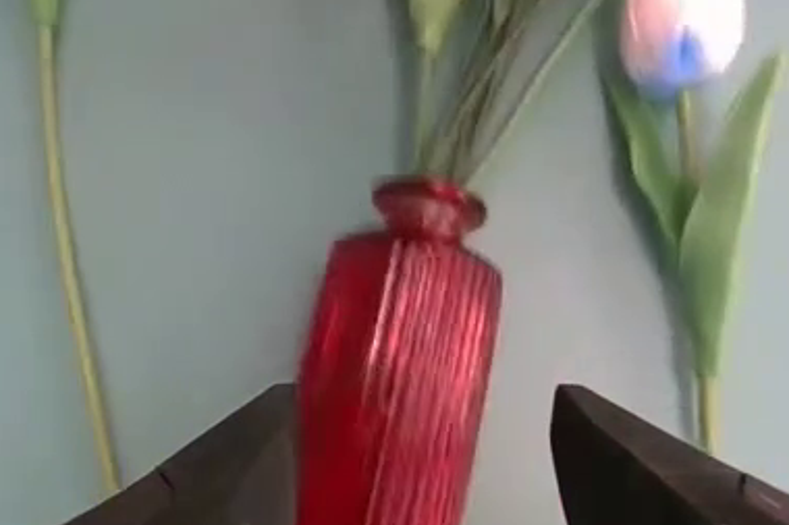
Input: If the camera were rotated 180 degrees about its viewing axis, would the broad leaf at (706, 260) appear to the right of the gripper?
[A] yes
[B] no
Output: [B]
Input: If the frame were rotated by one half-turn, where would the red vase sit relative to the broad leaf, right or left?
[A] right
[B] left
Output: [A]
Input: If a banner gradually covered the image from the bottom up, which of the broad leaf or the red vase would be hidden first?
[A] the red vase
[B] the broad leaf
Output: [A]
